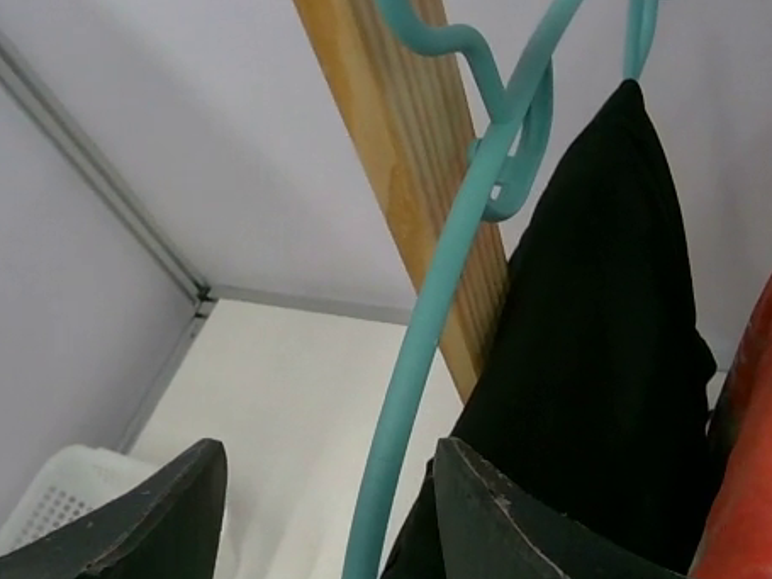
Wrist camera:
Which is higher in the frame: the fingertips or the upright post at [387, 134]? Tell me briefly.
In the frame, the upright post at [387, 134] appears higher than the fingertips.
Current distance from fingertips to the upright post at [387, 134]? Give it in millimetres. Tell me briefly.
My estimate: 95 millimetres.
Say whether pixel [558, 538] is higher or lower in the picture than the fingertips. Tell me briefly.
In the picture, pixel [558, 538] appears lower than the fingertips.
